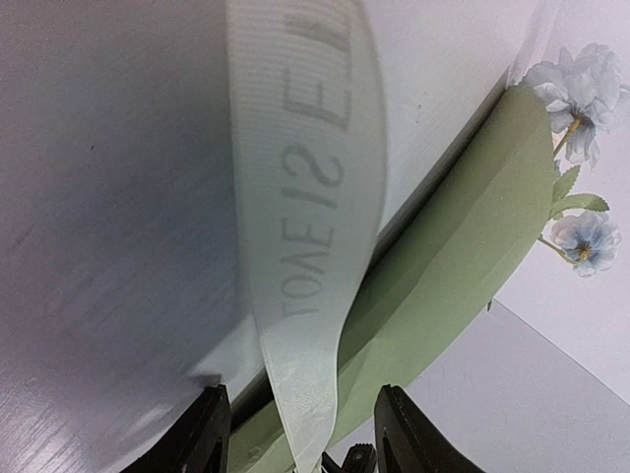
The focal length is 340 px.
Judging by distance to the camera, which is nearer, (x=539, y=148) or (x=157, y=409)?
(x=157, y=409)

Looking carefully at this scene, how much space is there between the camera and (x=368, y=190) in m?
0.090

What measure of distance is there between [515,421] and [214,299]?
876mm

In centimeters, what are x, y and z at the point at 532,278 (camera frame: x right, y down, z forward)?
(50.2, 10.6, 62.6)

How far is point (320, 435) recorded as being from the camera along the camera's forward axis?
0.131 m

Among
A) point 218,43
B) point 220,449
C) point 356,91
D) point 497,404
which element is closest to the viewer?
point 218,43

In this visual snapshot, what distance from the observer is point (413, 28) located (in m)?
0.061

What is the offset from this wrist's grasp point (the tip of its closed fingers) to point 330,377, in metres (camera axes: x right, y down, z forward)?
(0.008, 0.002, 0.021)

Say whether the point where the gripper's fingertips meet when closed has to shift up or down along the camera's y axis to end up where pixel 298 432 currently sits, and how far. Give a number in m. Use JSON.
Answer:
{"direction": "down", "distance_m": 0.028}

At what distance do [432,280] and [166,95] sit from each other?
0.395ft

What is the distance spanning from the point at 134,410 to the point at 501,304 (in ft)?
2.995

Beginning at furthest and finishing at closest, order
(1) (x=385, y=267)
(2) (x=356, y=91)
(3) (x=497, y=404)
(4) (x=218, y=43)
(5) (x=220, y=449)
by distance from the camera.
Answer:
1. (3) (x=497, y=404)
2. (1) (x=385, y=267)
3. (5) (x=220, y=449)
4. (2) (x=356, y=91)
5. (4) (x=218, y=43)

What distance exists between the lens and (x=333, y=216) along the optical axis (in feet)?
0.264

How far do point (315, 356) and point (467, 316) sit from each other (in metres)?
0.111

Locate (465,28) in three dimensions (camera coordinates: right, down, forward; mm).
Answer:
(48, -61, 81)

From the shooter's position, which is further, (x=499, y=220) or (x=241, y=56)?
(x=499, y=220)

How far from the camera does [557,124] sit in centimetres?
16.0

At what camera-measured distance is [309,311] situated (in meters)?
0.095

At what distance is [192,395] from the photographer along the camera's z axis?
0.082m

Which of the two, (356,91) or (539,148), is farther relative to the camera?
(539,148)

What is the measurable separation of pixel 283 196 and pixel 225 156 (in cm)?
1.9

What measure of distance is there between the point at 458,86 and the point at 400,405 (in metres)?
0.105

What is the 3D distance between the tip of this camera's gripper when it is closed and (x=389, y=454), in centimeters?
3.0

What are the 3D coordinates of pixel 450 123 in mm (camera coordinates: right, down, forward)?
(57, -43, 121)

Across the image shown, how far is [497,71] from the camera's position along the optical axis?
0.140m

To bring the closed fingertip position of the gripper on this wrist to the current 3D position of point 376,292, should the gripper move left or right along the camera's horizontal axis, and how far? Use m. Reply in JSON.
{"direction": "right", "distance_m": 0.027}

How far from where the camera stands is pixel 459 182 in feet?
0.469
